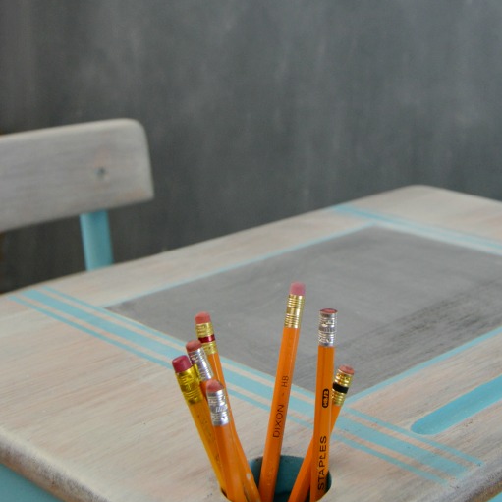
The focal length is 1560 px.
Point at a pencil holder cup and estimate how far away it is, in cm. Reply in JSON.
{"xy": [284, 477], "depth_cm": 79.0}
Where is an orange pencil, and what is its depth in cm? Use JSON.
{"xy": [280, 393], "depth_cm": 78.1}
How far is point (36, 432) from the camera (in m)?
0.80
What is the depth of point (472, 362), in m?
0.90
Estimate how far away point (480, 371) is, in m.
0.88
